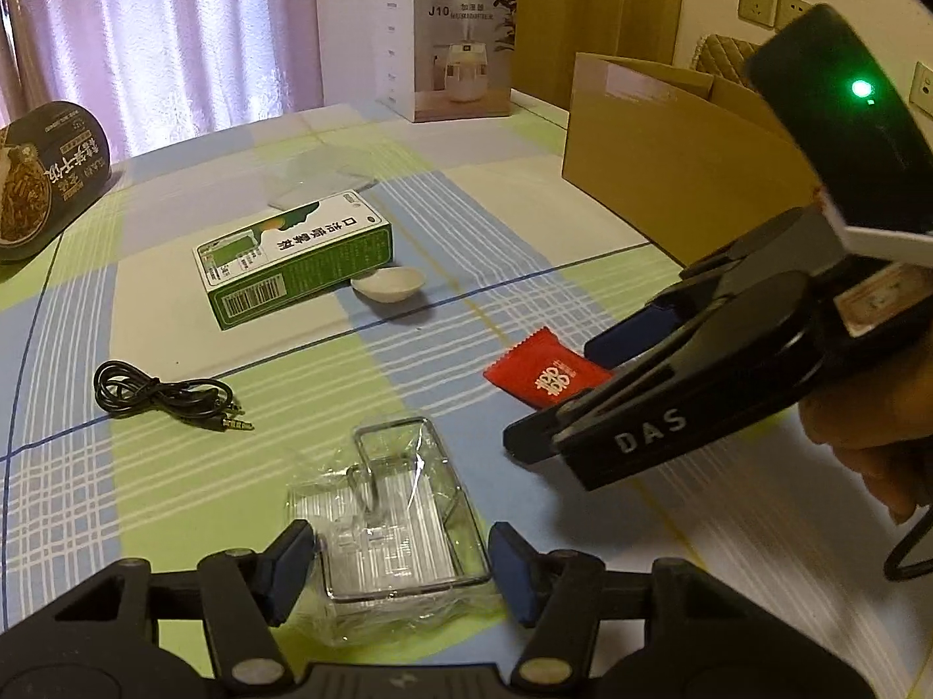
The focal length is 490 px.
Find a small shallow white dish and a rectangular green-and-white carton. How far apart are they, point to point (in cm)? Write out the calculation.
Small shallow white dish: at (388, 286), depth ≈ 27.0 cm
Rectangular green-and-white carton: at (297, 256), depth ≈ 26.3 cm
Difference in the image plane ≈ 5.4 cm
Depth difference = 27.0 − 26.3 = 0.7 cm
Total distance = √(difference in the image plane² + depth difference²) = √(5.4² + 0.7²) = 5.4 cm
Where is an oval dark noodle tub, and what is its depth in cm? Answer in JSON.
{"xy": [27, 181], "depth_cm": 32.0}
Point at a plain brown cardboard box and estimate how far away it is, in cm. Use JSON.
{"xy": [668, 158], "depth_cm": 28.5}
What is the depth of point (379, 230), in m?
0.276
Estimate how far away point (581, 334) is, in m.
0.268
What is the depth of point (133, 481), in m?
0.205
